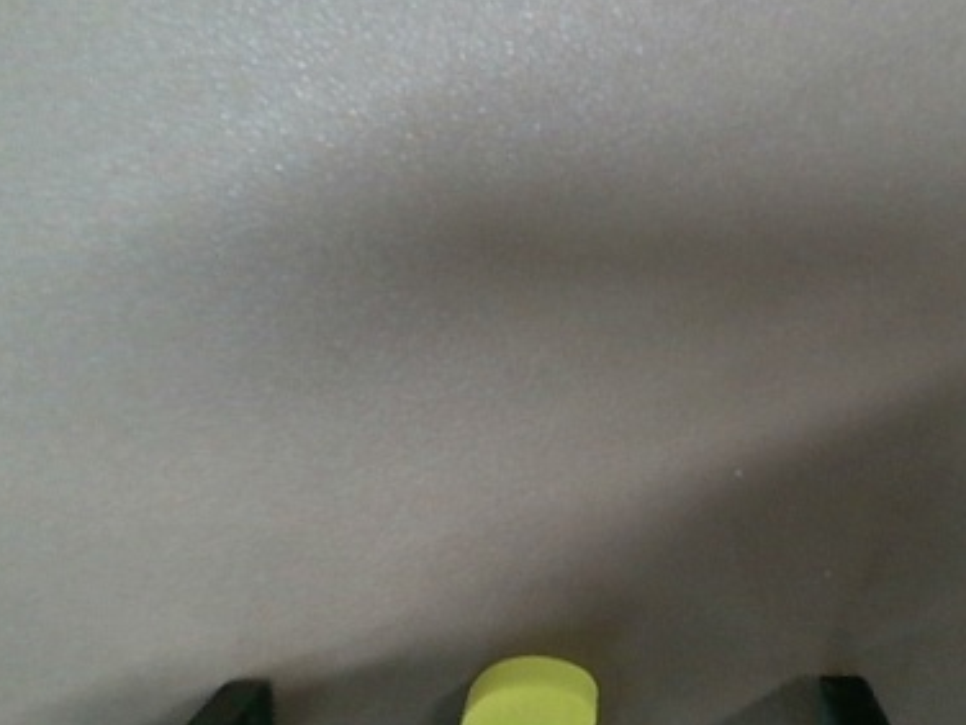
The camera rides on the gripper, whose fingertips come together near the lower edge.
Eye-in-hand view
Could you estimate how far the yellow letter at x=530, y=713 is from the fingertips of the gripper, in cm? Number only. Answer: 2.7
